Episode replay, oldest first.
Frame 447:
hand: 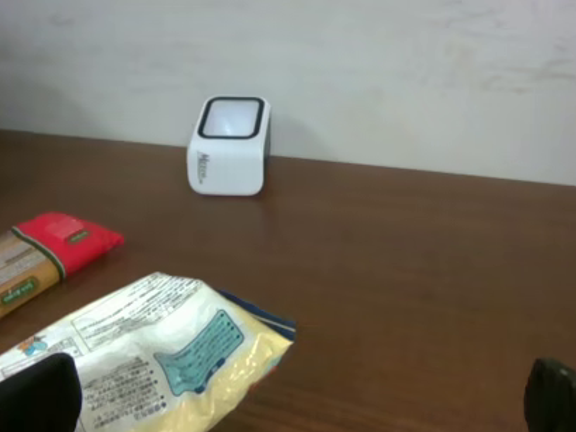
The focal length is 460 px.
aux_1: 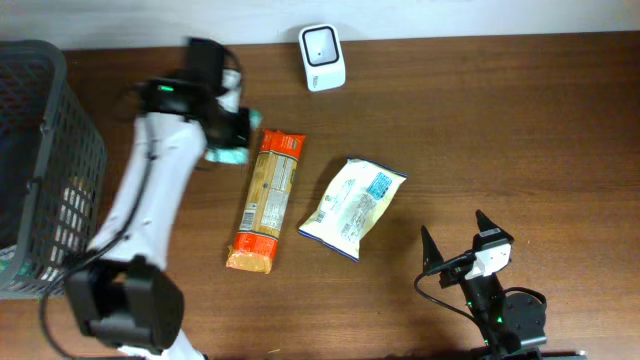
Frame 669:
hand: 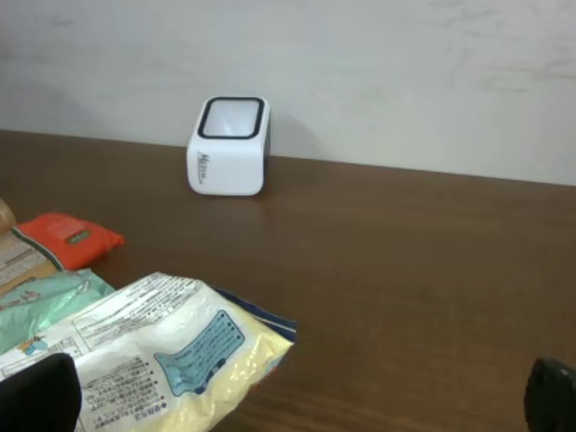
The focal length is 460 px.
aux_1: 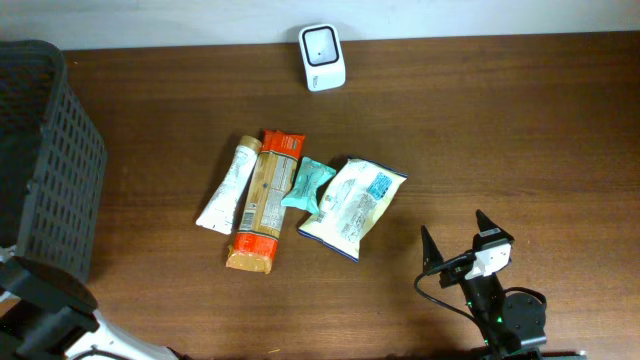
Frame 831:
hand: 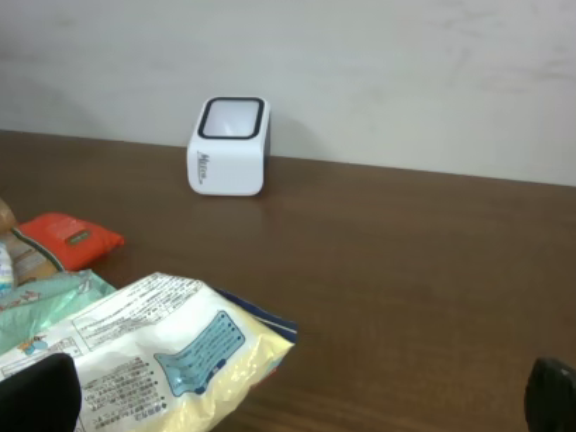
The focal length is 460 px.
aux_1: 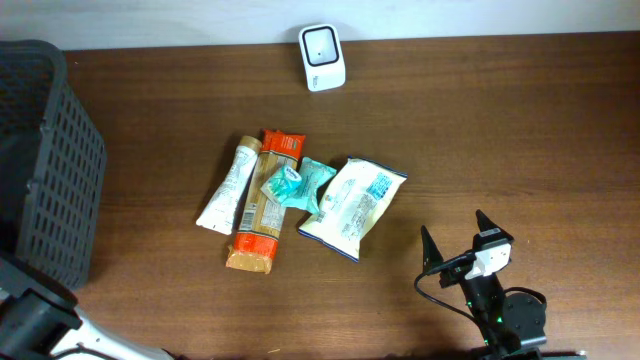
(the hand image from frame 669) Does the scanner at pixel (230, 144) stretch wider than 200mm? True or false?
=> false
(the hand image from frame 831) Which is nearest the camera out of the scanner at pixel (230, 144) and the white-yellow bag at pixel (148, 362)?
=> the white-yellow bag
